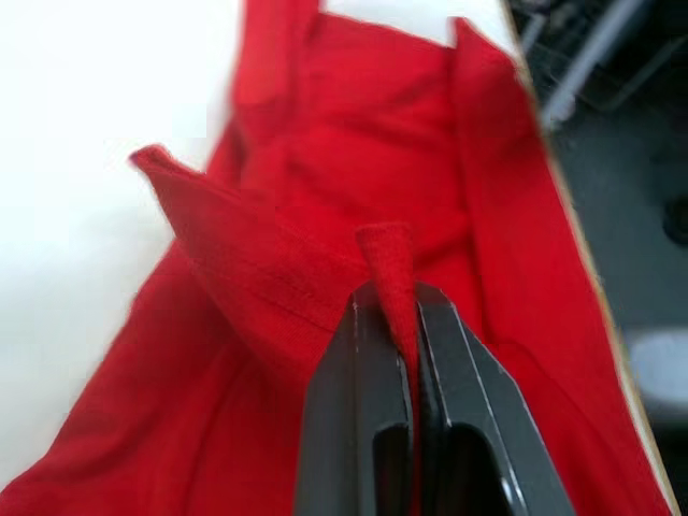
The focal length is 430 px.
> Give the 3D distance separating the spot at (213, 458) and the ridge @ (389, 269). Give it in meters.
0.098
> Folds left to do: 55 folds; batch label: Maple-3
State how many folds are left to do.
There are 55 folds left to do.
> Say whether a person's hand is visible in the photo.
No, none is visible.
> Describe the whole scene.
A dark gripper is pinching a fold of red fabric that lies loosely over a white surface. The edge of the surface runs down the right side, with a dark, blurry floor area beyond it.
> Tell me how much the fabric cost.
Can't tell from the photo.
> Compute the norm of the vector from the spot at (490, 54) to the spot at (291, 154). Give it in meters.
0.177
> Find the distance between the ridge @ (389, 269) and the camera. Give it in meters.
0.076
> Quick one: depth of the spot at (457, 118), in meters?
0.259
